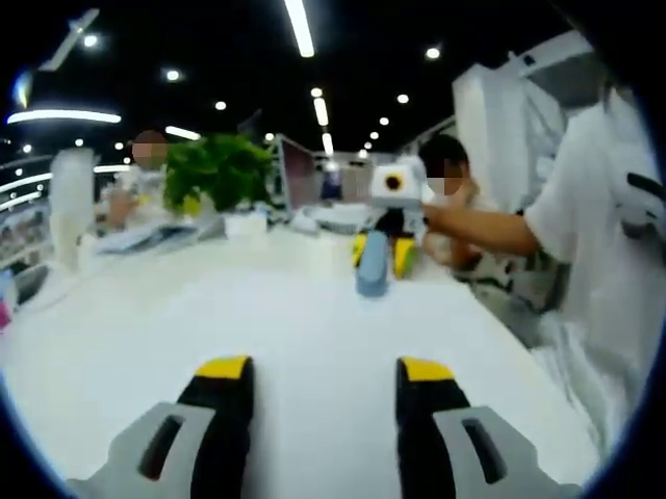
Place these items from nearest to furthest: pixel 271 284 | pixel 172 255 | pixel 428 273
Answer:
pixel 271 284
pixel 428 273
pixel 172 255

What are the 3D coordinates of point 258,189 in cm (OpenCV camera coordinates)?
(-20.3, -19.2, 57.8)

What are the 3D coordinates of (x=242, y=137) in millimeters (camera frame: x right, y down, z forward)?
(-224, -305, 471)

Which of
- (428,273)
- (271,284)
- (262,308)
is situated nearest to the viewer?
(262,308)

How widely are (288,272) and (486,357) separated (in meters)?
0.229

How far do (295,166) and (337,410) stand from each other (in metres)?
0.680

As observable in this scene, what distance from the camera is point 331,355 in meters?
0.133

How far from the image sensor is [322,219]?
61.4 centimetres

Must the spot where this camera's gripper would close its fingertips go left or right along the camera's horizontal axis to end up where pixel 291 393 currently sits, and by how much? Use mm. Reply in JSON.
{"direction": "left", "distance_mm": 18}

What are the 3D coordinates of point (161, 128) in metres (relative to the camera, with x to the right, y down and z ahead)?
(-3.679, -2.823, 3.124)

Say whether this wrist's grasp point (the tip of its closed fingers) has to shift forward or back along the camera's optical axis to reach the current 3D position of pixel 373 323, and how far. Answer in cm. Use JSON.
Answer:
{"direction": "forward", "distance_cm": 4.4}

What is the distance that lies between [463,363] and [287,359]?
115 millimetres

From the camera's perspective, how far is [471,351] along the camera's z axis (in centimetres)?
12.4

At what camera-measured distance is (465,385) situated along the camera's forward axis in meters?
0.097

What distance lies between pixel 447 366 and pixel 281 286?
0.179 meters

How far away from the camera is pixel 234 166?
17.91 inches

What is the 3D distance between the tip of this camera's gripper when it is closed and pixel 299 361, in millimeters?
22

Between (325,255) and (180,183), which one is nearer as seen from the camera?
(325,255)

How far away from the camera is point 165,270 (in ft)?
0.864

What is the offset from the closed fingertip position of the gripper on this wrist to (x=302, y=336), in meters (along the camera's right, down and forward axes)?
(-0.018, 0.005, 0.028)

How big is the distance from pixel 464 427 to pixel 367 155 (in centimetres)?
674.1

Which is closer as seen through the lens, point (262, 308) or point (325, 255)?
point (262, 308)

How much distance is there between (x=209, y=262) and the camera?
306mm

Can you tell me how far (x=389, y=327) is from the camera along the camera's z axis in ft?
0.531

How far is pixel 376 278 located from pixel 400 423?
0.127 m

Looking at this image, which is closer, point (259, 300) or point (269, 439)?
point (269, 439)

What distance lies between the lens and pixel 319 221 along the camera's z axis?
0.594 m
